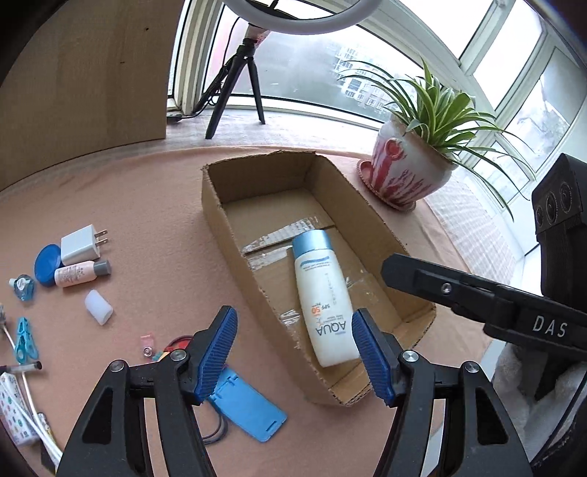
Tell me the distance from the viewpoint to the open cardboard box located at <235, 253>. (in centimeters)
18.4 cm

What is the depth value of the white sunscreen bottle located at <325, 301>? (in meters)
0.201 m

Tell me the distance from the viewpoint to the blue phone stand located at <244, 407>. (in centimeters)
15.4 cm

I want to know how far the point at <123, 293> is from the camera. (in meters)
0.171 m

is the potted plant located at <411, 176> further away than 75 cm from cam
no

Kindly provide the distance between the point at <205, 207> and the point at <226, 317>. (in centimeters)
16.6 cm

